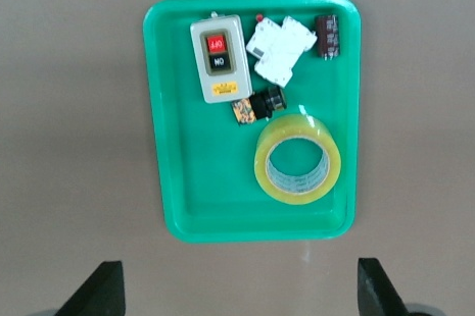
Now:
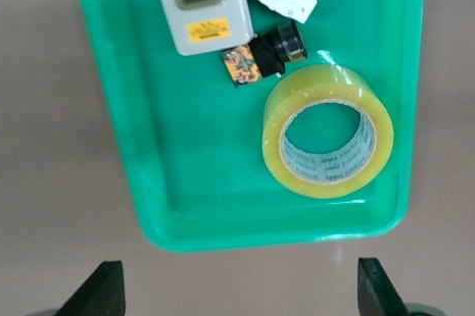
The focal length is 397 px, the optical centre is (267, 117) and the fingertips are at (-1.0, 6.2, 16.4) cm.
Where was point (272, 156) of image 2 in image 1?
[260, 172]
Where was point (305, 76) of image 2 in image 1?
[284, 120]
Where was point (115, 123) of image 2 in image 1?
[157, 146]
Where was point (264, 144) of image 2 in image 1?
[255, 163]
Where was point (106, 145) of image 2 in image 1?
[148, 161]
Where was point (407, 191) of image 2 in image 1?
[353, 205]
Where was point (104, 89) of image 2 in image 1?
[154, 122]
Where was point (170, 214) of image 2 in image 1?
[185, 215]
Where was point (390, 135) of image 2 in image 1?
[338, 161]
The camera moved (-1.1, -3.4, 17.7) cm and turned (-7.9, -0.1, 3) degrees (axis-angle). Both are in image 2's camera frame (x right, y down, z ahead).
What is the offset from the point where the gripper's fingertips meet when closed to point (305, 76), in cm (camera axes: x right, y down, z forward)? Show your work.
In image 1: (284, 120)
Lens distortion: small, but the parallax is too slight for a reliable depth
Depth by eye ≈ 33.3 cm
Right of the camera = (x − centre x) × depth ÷ focal length = (305 − 267) × 33.3 ÷ 397 = 3.2 cm
Down from the camera = (y − centre y) × depth ÷ focal length = (76 − 117) × 33.3 ÷ 397 = -3.4 cm
From the fingertips = (right, down, depth) − fingertips = (3.2, -3.4, 33.3) − (-1.0, 6.2, 16.4) = (4.2, -9.6, 16.9) cm
Between the fingers? no
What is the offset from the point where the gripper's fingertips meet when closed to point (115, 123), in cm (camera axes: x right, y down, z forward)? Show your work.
In image 1: (157, 146)
Lens distortion: small
With the camera's turn undone = (157, 146) rotated by (7.9, 0.1, -3) degrees = (158, 97)
Shift in x = 158 − 115 = 43 px
Pixels from centre = 158 − 267 = -109 px
Depth = (focal length × move right − pixels from centre × move ahead) ÷ shift = (397 × (-1.1) − (-109) × 17.7) ÷ 43 = (-436.7 − (-1929.3)) ÷ 43 = 1492.6 ÷ 43 = 34.7 cm
Right of the camera = (x − centre x) × depth ÷ focal length = (115 − 267) × 34.7 ÷ 397 = -13.3 cm
Down from the camera = (y − centre y) × depth ÷ focal length = (123 − 117) × 34.7 ÷ 397 = 0.5 cm
From the fingertips = (right, down, depth) − fingertips = (-13.3, 0.5, 34.7) − (-1.0, 6.2, 16.4) = (-12.3, -5.7, 18.3) cm
Between the fingers? no
